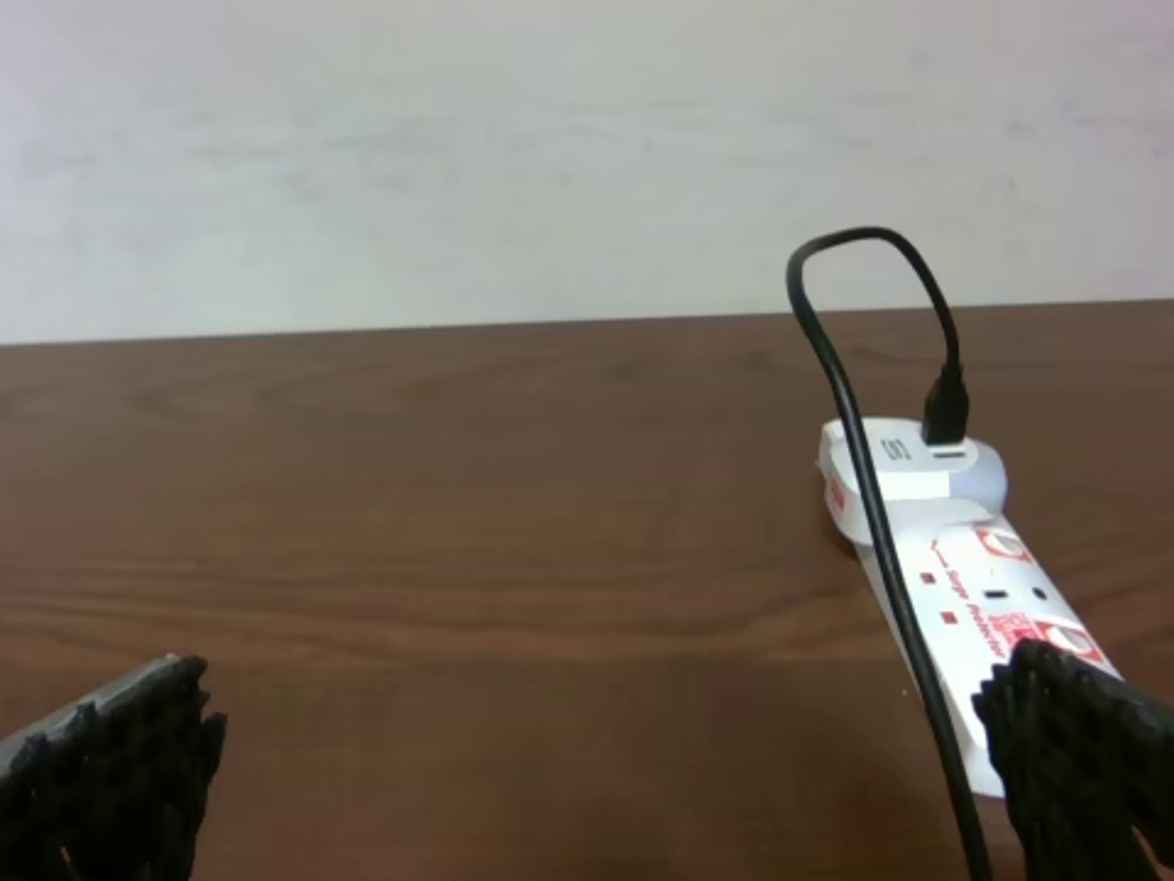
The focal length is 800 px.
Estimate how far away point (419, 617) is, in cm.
34.9
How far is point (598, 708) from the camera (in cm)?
30.0
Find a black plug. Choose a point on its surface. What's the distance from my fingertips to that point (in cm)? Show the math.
Where the fingertips would meet: pixel (578, 728), depth: about 9.5 cm
Black plug: pixel (947, 395), depth: about 33.0 cm
Ahead = object depth - fingertip depth = 33.0 - 9.5 = 23.5 cm
Right of the fingertips: about 15.3 cm
Down from the fingertips: about -5.2 cm
Straight-line distance = sqrt(ahead^2 + right^2 + down^2) = sqrt(23.5^2 + 15.3^2 + (-5.2)^2) = 28.5 cm
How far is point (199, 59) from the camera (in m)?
0.534
